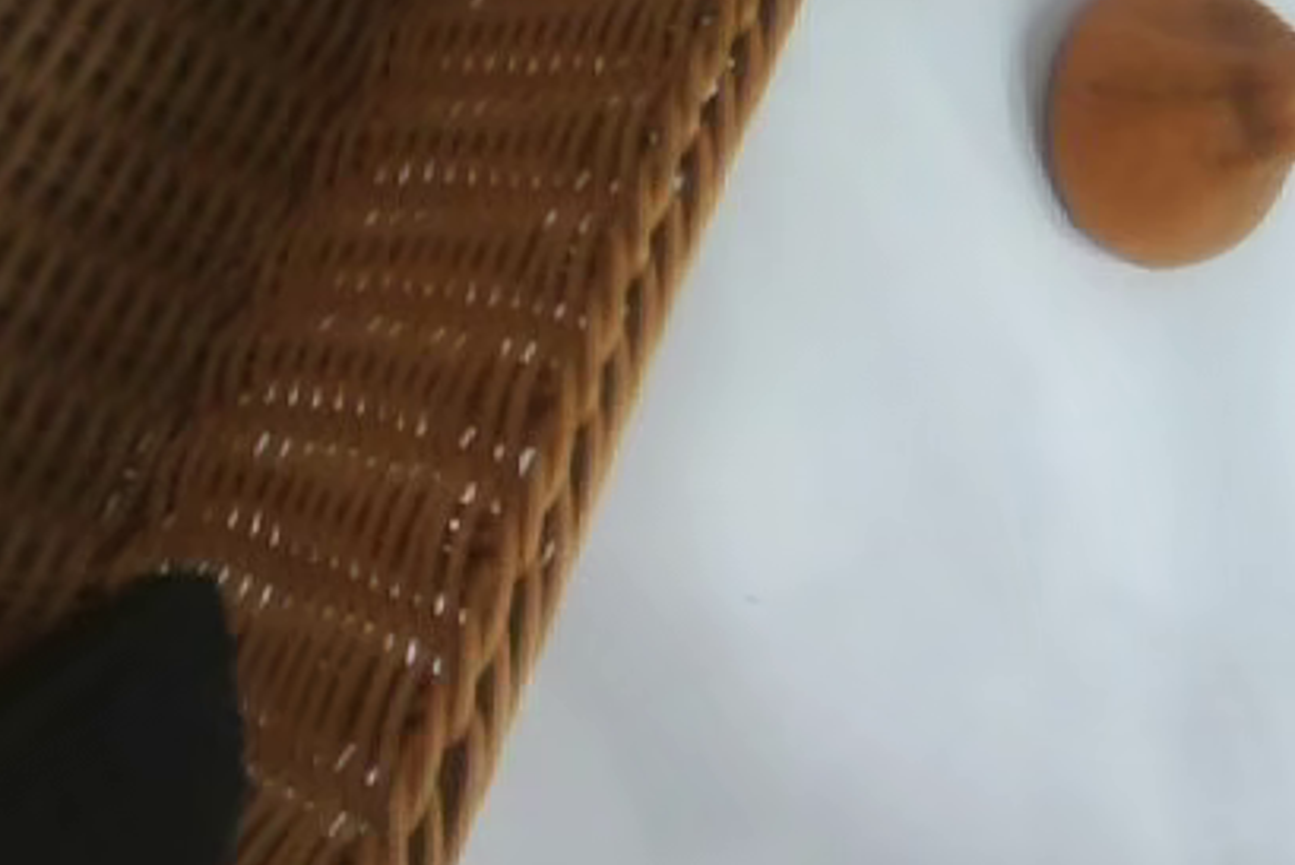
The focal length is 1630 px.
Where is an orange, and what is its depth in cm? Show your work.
Location: (1182, 115)
Endpoints: (1056, 47), (1279, 185)
Apparent size = √((1279 - 1056)² + (185 - 47)²) = 262 px
Actual size ≈ 7.4 cm
Distance = focal length · actual size / apparent size = 1630 · 7.4 / 262 = 46.0 cm
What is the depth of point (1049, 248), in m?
0.471
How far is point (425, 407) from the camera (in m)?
0.260
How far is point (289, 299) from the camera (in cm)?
29.1
